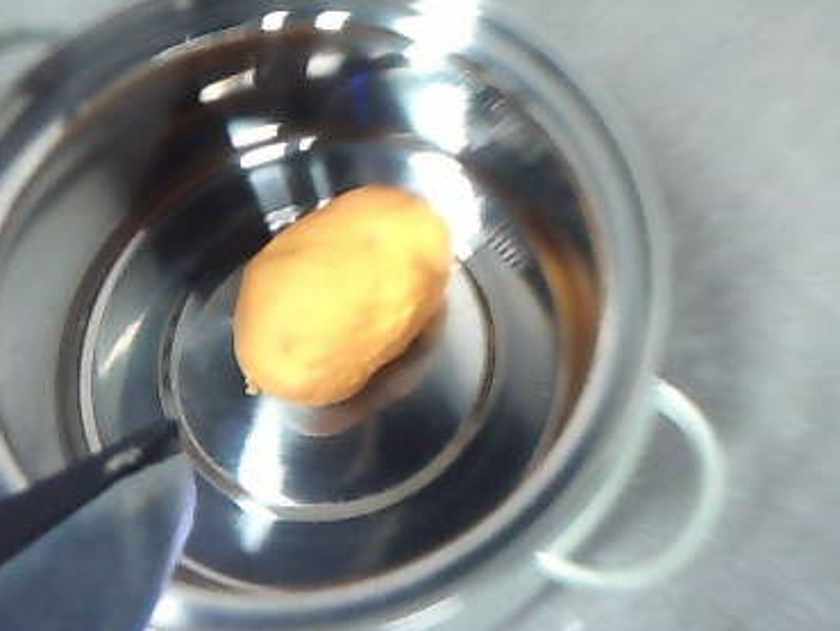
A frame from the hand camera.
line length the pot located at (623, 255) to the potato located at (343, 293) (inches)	4.0
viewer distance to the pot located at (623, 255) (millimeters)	348
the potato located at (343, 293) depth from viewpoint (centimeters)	36.4
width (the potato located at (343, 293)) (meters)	0.063
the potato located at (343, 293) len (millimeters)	92
